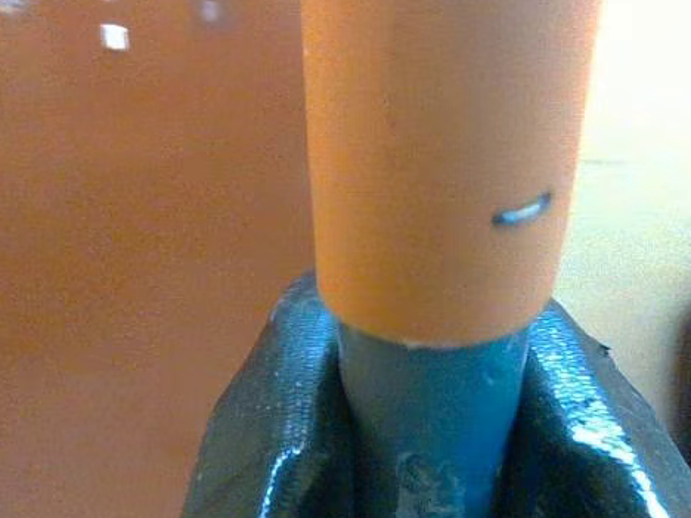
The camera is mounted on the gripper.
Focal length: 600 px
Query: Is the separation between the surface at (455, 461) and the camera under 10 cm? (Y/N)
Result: Y
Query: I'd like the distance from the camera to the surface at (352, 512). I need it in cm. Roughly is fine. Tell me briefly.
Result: The depth of the surface at (352, 512) is 7 cm.
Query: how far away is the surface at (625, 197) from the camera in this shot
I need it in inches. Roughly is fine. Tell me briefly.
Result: The surface at (625, 197) lies at roughly 35 in from the camera.
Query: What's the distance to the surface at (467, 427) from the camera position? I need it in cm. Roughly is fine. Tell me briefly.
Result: Looking through the camera, the surface at (467, 427) is about 6 cm away.
